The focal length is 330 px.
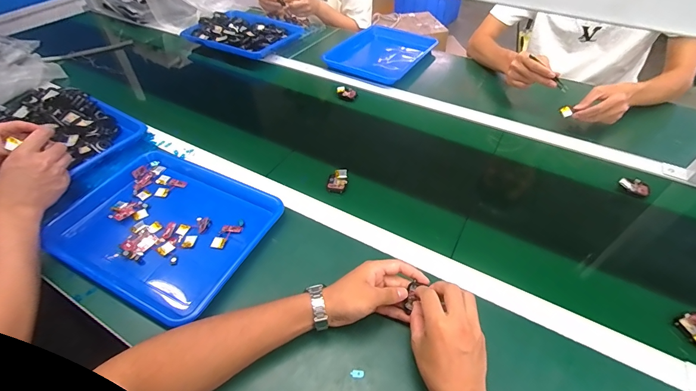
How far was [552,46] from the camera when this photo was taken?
37.13 inches

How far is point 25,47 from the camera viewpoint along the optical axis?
87.0 centimetres

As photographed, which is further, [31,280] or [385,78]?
[385,78]

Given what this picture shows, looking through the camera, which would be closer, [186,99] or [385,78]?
[385,78]

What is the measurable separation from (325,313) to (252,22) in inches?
39.48

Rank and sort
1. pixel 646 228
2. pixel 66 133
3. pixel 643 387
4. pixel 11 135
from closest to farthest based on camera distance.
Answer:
pixel 643 387 < pixel 11 135 < pixel 66 133 < pixel 646 228

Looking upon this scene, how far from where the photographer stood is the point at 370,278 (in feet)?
1.419

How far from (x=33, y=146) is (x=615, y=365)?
0.854 metres

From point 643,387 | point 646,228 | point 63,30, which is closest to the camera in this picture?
point 643,387

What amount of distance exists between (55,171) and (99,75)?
2.004 feet

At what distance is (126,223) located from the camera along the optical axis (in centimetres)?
56.0

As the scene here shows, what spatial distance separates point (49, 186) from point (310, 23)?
2.993 feet

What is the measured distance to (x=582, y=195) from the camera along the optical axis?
1.012 m

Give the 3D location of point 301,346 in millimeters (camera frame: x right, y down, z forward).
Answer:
(-61, 197, 436)

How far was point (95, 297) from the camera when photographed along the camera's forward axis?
0.487m

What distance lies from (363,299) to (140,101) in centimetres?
109.7

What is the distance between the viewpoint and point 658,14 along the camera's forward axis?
0.238m

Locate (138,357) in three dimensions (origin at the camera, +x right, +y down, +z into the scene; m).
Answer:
(-0.228, 0.176, 0.363)

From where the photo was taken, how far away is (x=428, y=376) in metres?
0.357

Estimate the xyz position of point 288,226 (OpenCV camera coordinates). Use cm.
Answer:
(-10.2, 5.3, 56.9)

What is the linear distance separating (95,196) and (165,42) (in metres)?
0.846

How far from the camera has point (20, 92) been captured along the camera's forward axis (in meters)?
0.821

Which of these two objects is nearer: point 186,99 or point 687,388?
point 687,388
